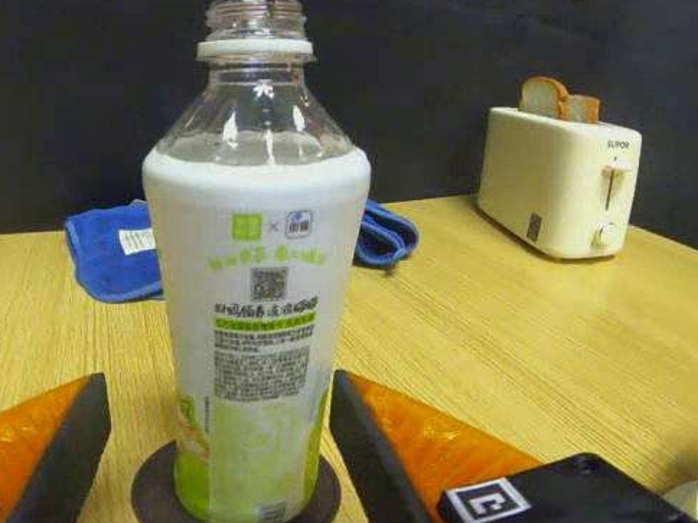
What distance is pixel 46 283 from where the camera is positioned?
0.33 meters

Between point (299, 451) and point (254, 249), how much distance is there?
8.2 cm

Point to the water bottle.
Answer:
(255,303)

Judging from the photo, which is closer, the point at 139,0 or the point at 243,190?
the point at 243,190

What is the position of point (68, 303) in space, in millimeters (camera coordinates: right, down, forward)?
(-212, 44, 309)

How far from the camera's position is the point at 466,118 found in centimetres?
56.3

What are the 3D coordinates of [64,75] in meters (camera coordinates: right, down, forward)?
(-0.257, -0.194, 0.332)

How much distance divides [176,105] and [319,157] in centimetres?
38.1

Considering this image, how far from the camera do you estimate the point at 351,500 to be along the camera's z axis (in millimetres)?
195

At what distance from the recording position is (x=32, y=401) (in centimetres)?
11.3

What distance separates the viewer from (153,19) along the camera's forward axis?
13.47 inches

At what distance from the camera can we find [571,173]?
0.43m

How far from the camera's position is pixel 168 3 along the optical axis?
0.34 m

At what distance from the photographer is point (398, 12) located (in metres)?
0.44

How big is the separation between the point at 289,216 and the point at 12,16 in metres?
0.41

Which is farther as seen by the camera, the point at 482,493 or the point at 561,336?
the point at 561,336

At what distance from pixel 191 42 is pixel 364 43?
0.19 meters

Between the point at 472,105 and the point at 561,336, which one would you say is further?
the point at 472,105
